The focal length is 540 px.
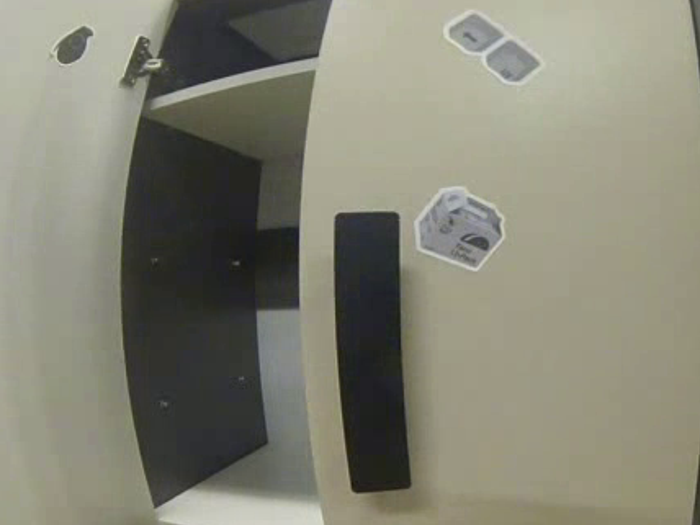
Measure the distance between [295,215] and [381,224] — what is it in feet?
1.67

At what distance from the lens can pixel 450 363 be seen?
0.30m

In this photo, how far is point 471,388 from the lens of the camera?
0.990 ft

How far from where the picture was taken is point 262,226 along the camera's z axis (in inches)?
30.75

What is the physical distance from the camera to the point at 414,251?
0.32 m

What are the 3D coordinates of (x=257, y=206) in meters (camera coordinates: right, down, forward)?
(-0.140, -0.095, 0.765)

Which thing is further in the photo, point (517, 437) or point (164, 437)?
point (164, 437)

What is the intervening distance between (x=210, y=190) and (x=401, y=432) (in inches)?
18.51

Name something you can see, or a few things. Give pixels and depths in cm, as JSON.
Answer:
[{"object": "black handle", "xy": [372, 347], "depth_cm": 28.3}]

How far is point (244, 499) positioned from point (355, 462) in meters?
0.29

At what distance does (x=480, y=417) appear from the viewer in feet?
0.98

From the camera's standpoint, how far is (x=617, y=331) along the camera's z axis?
0.29 metres

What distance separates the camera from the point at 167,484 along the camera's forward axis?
495 mm

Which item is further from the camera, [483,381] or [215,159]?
[215,159]

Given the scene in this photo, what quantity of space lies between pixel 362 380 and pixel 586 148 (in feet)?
0.69

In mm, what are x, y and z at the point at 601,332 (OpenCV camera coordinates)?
(153, 47, 288)

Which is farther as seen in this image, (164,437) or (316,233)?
(164,437)

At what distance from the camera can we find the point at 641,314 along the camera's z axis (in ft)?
0.93
